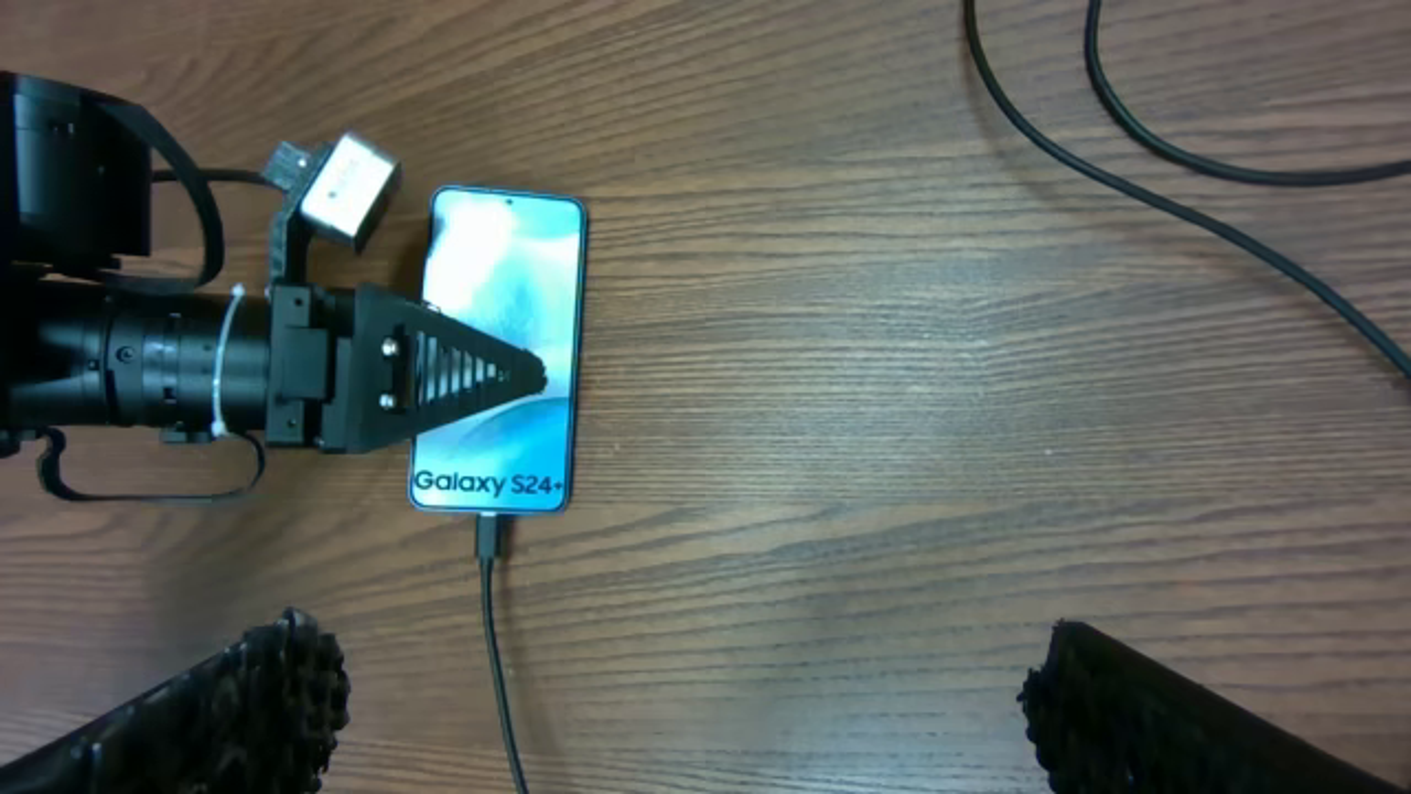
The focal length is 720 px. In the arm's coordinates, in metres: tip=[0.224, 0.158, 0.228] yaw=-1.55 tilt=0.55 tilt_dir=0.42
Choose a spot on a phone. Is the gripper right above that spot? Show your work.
Phone: pixel (508, 254)
Where the gripper would land: (823, 507)
Gap right in the picture ≈ -0.159 m
Gap up in the picture ≈ 0.125 m
Picture right, in the arm's axes = (cos(yaw), sin(yaw)) = (cos(-1.55), sin(-1.55)) = (0.021, -1.000)
Picture up, in the arm's axes = (-sin(yaw), cos(yaw)) = (1.000, 0.021)
Move = gap right × picture right + gap up × picture up = -0.159 × (0.021, -1.000) + 0.125 × (1.000, 0.021) = (0.122, 0.162) m
Goal = tip + move = (0.224, 0.158) + (0.122, 0.162) = (0.346, 0.320) m
Length of the move = √(0.122² + 0.162²) = 0.203 m
Lined up (within 0.02 m)? 0.203 ≥ 0.02, so no
